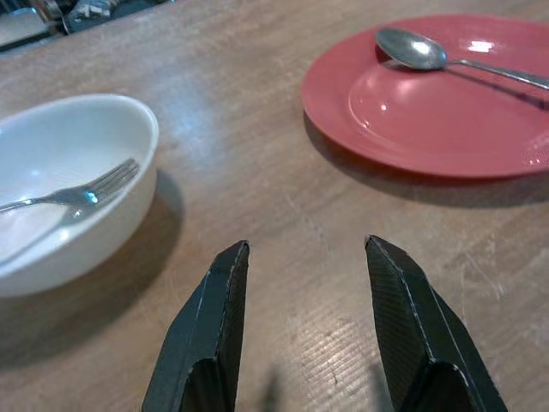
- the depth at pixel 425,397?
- 7.1 cm
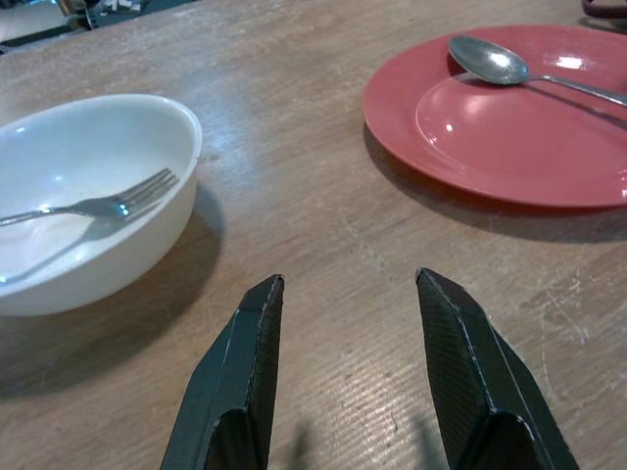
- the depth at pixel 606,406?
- 13.6 cm
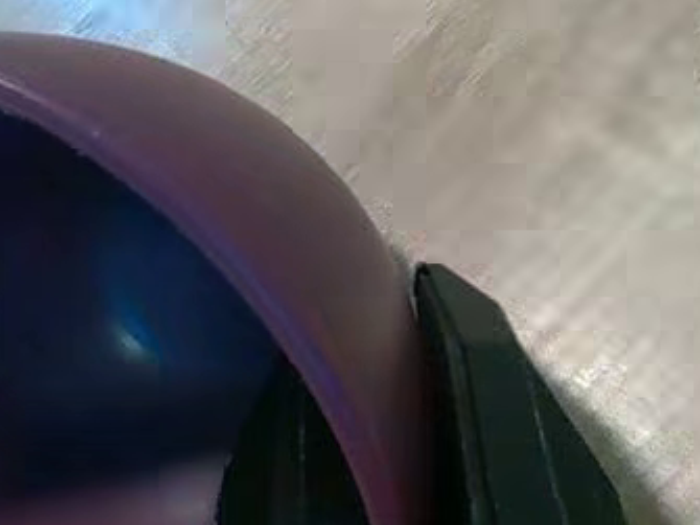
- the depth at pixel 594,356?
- 13.1 cm
